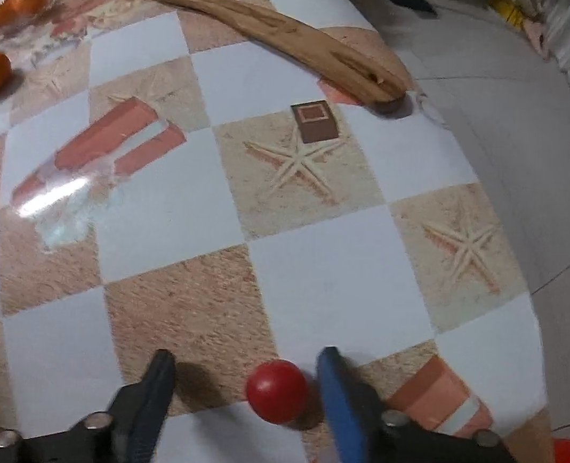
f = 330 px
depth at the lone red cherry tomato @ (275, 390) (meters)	0.099
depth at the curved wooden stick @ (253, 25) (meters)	0.168
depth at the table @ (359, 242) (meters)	0.136
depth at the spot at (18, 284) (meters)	0.121
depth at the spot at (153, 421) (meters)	0.078
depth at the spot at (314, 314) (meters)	0.126
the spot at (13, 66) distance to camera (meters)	0.175
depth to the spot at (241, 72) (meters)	0.167
